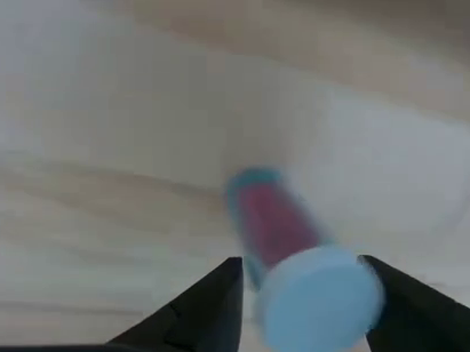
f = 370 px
Please estimate the fingertips' distance from the white round cap at (291, 284). (Unit: cm) Use a full sentence.
The gap between the jaw tips and the white round cap at (291, 284) is about 3.5 centimetres.
